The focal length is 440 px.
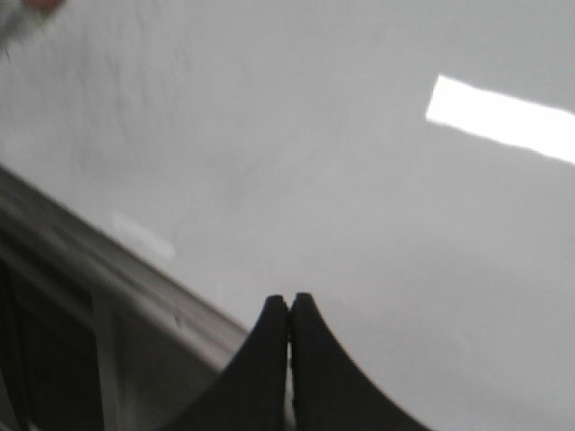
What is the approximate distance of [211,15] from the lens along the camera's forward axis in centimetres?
23.5

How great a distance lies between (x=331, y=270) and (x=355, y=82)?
0.087 meters

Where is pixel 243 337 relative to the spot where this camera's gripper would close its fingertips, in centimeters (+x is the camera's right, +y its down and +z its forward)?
(-2.0, 2.1, 6.0)

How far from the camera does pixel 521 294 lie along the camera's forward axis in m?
0.160

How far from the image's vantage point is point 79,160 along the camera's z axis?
23.5cm

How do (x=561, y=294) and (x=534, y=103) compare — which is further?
(x=534, y=103)

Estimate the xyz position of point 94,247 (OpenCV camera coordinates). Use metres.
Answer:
(-0.091, 0.019, 0.205)

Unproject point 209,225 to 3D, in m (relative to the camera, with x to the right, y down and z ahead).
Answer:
(-0.037, 0.009, 0.202)

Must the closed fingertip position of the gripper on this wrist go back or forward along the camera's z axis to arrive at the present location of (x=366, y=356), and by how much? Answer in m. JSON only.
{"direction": "forward", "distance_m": 0.050}

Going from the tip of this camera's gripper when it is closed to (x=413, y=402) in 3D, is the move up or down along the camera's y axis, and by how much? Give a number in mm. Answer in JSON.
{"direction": "down", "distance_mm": 38}

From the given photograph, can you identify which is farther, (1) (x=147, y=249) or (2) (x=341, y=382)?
(1) (x=147, y=249)

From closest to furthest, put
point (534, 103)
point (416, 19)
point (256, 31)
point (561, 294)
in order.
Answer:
point (561, 294), point (534, 103), point (416, 19), point (256, 31)

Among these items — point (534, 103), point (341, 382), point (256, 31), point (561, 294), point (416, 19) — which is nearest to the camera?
point (341, 382)

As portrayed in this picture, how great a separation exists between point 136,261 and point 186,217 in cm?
3.0

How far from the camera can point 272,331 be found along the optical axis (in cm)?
9.1

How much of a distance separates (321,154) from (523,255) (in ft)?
0.294

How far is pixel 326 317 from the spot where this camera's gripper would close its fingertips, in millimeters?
62

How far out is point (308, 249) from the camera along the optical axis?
18.7 cm

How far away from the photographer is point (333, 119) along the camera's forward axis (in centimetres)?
20.0

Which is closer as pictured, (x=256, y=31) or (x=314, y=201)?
(x=314, y=201)

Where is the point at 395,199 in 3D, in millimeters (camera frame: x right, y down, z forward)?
(43, -3, 182)

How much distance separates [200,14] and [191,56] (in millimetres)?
25

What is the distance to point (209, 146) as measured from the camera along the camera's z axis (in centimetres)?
21.4

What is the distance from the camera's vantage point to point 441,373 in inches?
6.28

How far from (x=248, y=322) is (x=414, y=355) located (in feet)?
0.219

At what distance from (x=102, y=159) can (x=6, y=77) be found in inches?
3.85

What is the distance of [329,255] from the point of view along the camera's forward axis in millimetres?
183
